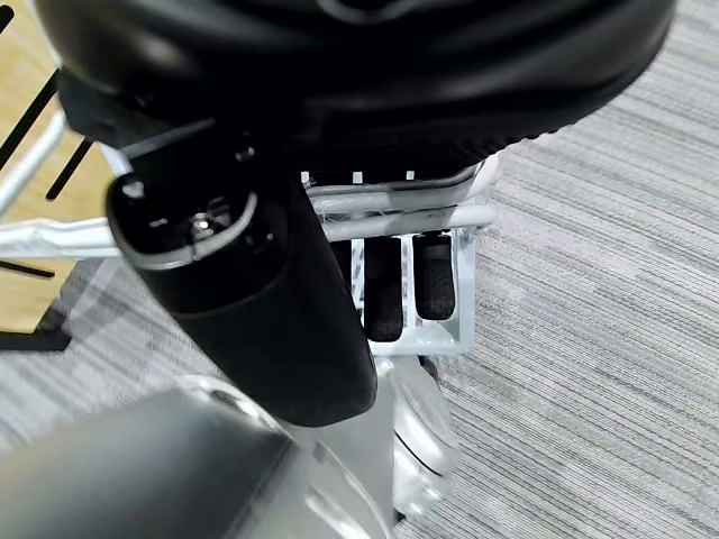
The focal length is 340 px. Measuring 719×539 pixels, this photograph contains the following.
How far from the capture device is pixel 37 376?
28.55 inches

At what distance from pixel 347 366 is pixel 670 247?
72.8 centimetres

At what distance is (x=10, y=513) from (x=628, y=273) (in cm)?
73.3

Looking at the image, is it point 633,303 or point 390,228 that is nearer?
point 390,228

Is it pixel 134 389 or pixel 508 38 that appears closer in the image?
pixel 508 38

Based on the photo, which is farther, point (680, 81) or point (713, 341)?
point (680, 81)

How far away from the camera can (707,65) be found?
62.6 cm

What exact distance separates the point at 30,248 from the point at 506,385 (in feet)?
1.980

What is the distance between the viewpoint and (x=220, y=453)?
0.106m

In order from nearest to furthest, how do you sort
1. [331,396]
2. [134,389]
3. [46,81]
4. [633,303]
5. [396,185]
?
[331,396] → [396,185] → [46,81] → [633,303] → [134,389]

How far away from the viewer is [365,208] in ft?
0.354

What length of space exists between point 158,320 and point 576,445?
793 millimetres

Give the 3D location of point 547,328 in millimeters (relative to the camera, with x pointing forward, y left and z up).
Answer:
(575, -321, -82)

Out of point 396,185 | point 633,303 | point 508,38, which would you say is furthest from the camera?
point 633,303

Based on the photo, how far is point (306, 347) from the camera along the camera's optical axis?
0.065 meters

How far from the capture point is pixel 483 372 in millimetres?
576

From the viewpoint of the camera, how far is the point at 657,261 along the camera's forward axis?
56.9cm

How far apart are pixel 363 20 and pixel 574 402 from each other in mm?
653

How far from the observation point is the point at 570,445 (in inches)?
21.01

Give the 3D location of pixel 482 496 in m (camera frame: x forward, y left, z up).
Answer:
(0.538, -0.197, -0.344)

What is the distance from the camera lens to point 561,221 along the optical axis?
1.994ft

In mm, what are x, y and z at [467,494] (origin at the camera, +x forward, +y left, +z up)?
(542, -175, -342)

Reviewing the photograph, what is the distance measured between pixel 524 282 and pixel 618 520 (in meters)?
0.381
